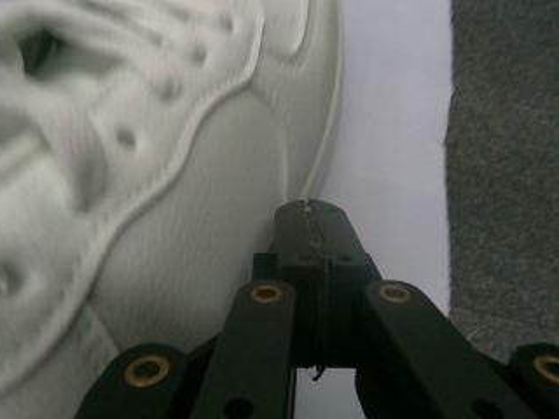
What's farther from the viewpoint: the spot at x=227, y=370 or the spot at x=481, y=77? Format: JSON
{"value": "spot at x=481, y=77"}
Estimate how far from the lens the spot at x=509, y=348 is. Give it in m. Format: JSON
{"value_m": 0.743}
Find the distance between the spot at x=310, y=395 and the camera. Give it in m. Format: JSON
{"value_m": 0.140}
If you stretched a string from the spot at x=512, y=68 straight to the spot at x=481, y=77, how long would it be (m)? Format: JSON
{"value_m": 0.083}
